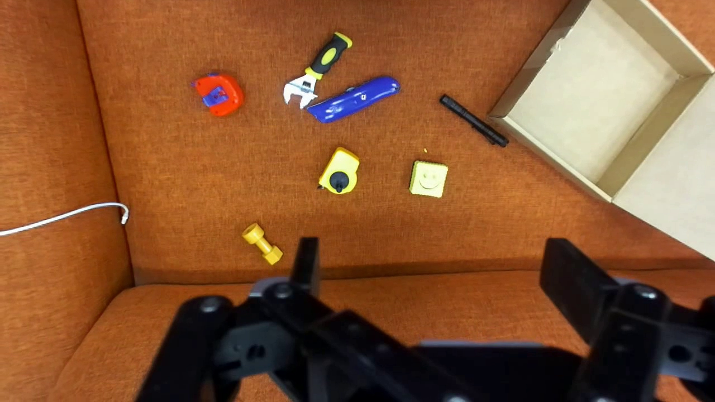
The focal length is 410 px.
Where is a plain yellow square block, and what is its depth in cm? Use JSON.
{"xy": [428, 178], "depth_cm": 64.1}
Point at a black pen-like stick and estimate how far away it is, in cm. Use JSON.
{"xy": [473, 120], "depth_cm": 62.9}
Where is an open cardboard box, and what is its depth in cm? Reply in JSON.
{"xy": [587, 101], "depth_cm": 64.9}
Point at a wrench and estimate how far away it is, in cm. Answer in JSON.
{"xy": [318, 70], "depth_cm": 57.8}
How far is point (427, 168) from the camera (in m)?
0.64
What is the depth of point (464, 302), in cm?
62.7
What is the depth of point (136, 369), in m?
0.52
